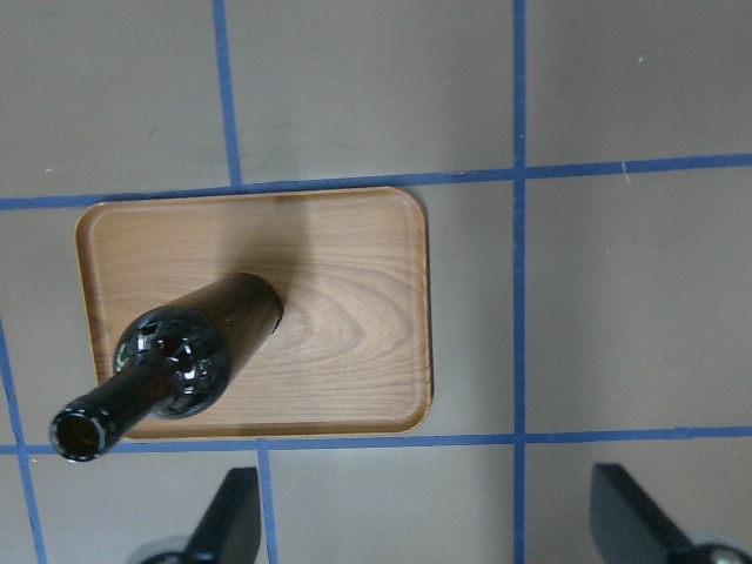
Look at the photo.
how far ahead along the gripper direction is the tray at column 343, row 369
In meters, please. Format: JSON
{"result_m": 0.332}
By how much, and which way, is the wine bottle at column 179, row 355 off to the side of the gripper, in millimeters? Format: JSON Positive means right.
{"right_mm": -130}
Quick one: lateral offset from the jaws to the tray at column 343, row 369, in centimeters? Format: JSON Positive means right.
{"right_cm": -4.5}
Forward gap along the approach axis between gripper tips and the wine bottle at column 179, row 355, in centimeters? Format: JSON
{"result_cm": 16.0}
